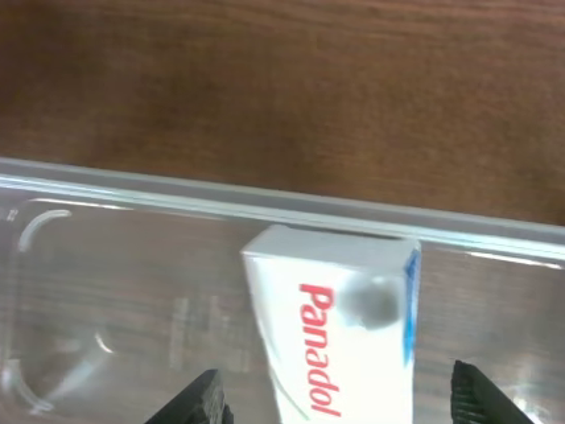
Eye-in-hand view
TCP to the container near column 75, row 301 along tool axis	4.2 inches
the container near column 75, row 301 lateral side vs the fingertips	left
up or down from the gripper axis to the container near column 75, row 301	down
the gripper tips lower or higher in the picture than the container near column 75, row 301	lower
